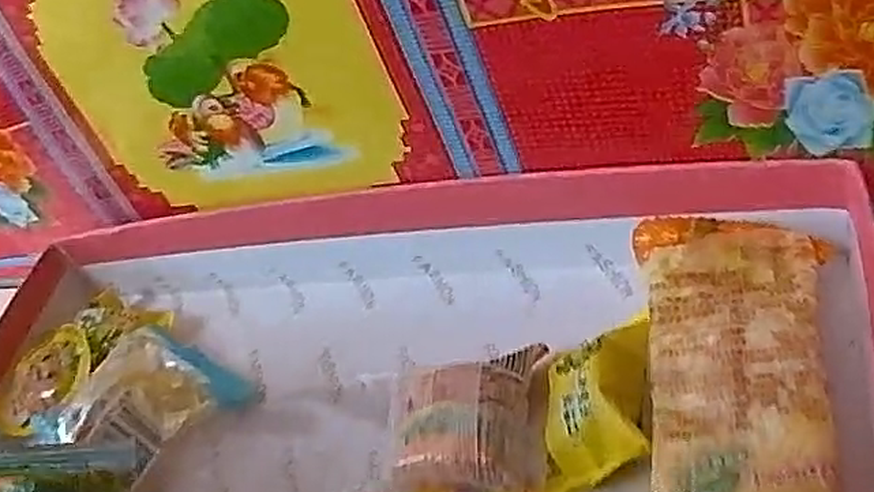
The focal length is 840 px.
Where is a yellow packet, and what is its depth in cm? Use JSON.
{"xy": [599, 382], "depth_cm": 18.7}
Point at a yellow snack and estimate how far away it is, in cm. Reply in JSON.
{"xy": [735, 290], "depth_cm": 19.5}
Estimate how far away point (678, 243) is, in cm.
21.7
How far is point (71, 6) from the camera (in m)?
0.210
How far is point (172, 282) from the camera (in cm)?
28.8
